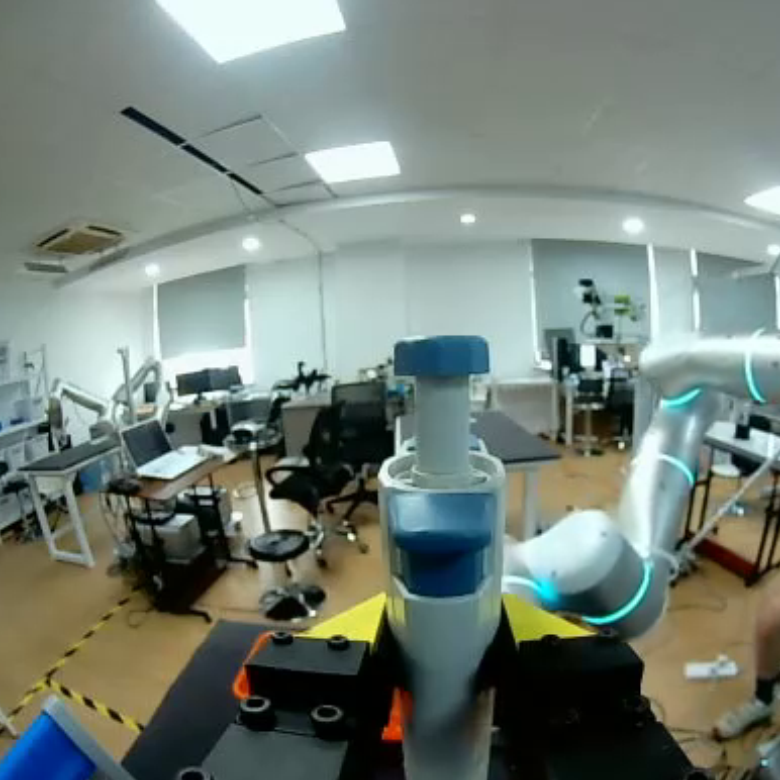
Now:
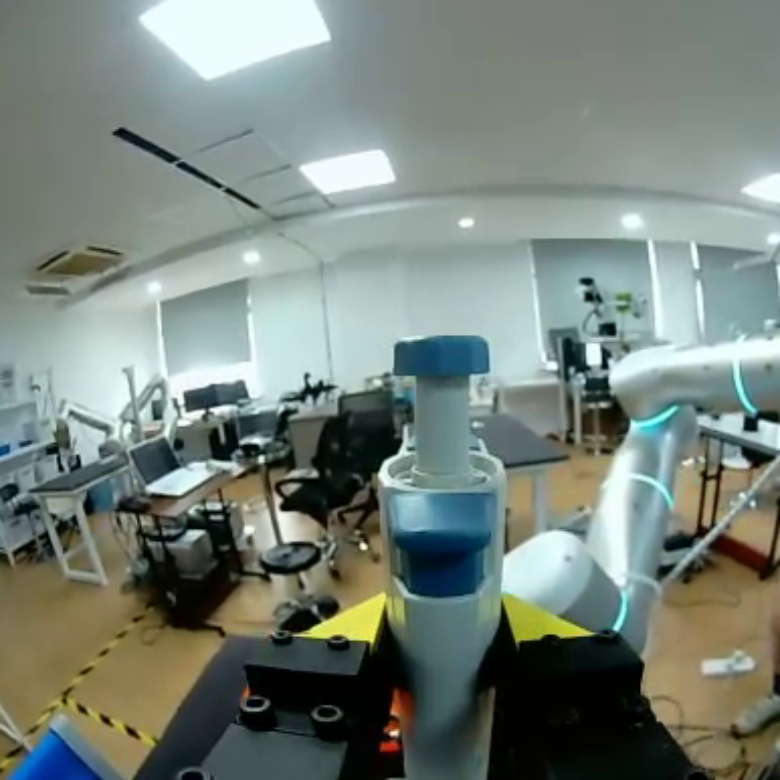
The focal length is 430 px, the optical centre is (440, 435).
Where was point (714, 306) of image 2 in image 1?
[710, 313]
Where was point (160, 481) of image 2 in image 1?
[151, 464]
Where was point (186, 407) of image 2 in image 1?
[179, 390]
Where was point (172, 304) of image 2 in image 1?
[169, 286]
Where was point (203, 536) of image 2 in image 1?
[191, 521]
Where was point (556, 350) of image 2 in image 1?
[551, 350]
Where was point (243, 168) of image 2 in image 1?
[248, 154]
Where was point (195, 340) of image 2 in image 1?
[190, 324]
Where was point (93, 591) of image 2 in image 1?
[80, 572]
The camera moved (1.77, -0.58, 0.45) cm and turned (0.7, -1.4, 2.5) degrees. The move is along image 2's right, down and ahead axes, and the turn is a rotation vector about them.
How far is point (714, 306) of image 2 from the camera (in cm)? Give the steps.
Same point in image 1: (710, 313)
Lens distortion: too large to triangulate
Estimated depth ≈ 481.6 cm
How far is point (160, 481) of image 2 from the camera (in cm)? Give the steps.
Same point in image 1: (151, 464)
Lens distortion: too large to triangulate
Estimated depth ≈ 191.9 cm
